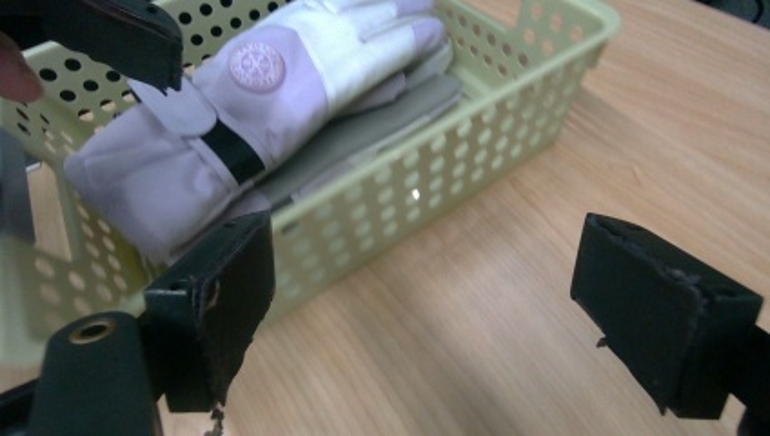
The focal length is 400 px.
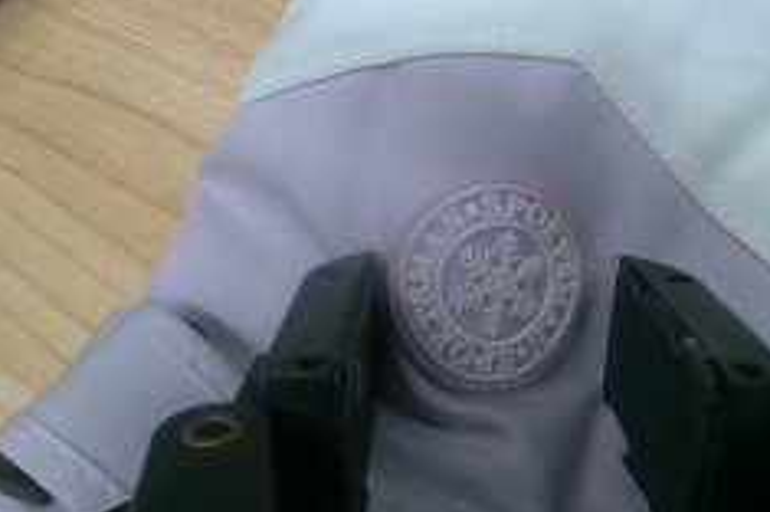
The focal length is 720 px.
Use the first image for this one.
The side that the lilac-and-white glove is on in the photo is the left.
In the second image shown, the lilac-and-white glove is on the right.
